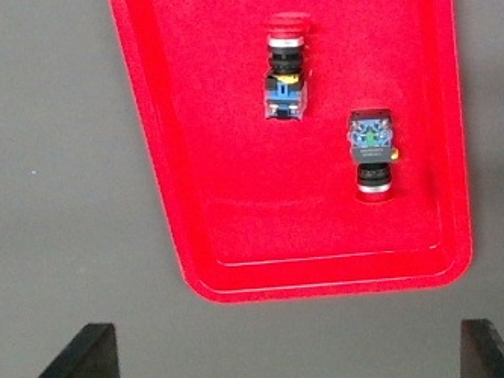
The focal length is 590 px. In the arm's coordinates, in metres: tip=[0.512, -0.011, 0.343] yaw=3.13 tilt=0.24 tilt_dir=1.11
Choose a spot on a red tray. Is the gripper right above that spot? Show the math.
Red tray: pixel (265, 210)
Spot straight below the gripper: (359, 86)
Offset right in the image: about -0.088 m
Offset up in the image: about -0.118 m
Image right, in the arm's axes = (cos(yaw), sin(yaw)) = (cos(3.13), sin(3.13)) = (-1.000, 0.012)
Image up, in the arm's axes = (-sin(yaw), cos(yaw)) = (-0.012, -1.000)
Move = offset right * image right + offset up * image up = -0.088 * (-1.000, 0.012) + (-0.118) * (-0.012, -1.000) = (0.089, 0.117) m
Goal = tip + move = (0.512, -0.011) + (0.089, 0.117) = (0.601, 0.106) m
Length of the move = sqrt(0.089^2 + 0.117^2) = 0.147 m
Lined up (within 0.02 m)? 0.147 >= 0.02, so no
